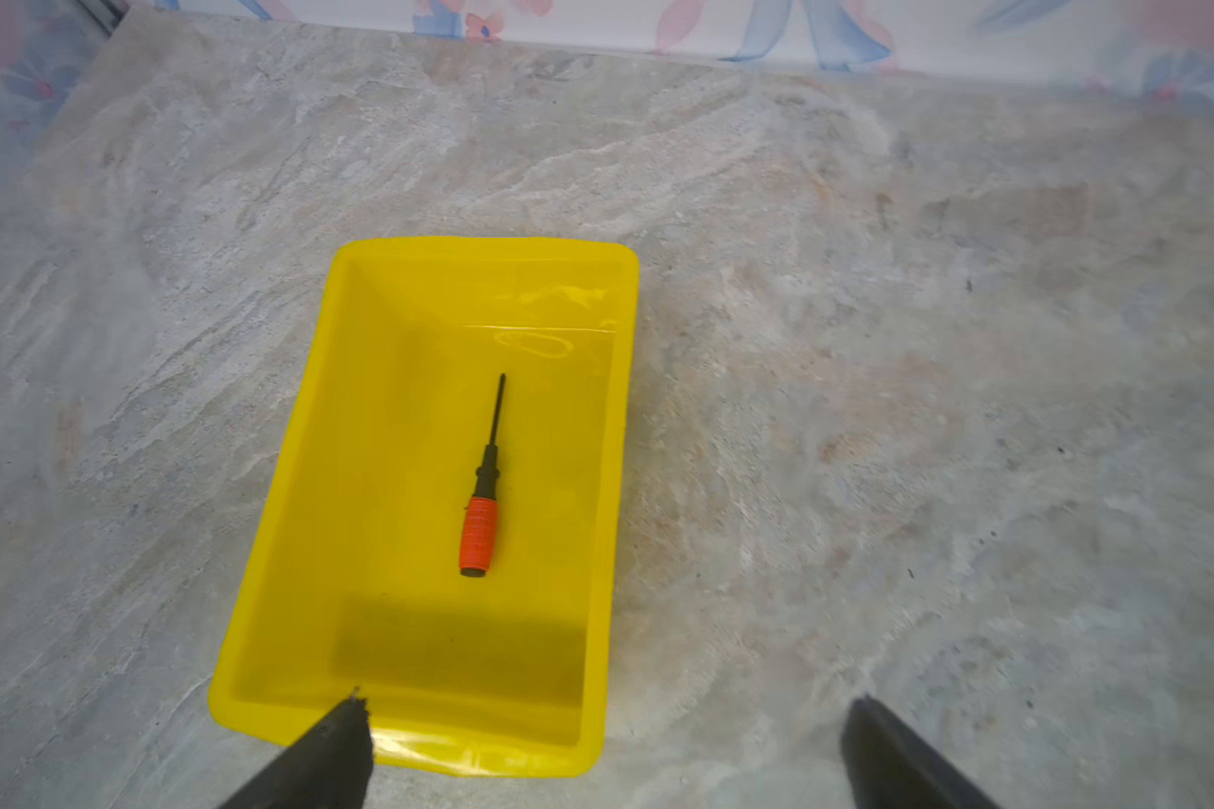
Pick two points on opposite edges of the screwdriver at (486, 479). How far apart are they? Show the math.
Real size ≈ 12.6 cm
Opposite edges: (472, 576), (503, 374)
Apparent size = √((503 - 472)² + (576 - 374)²) = 204 px
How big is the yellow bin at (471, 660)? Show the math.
Real size ≈ 25.6 cm
Opposite edges: (402, 764), (443, 238)
Apparent size = √((443 - 402)² + (764 - 238)²) = 528 px
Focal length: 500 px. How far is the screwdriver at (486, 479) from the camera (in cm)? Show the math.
Distance from the camera = focal length · real size / apparent size = 500 · 12.6 / 204 = 30.9 cm
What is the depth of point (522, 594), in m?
0.299
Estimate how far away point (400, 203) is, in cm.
40.5
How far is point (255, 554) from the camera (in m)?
0.242
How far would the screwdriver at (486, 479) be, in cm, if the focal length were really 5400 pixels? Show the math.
Distance from the camera = focal length · real size / apparent size = 5400 · 12.6 / 204 = 333.5 cm
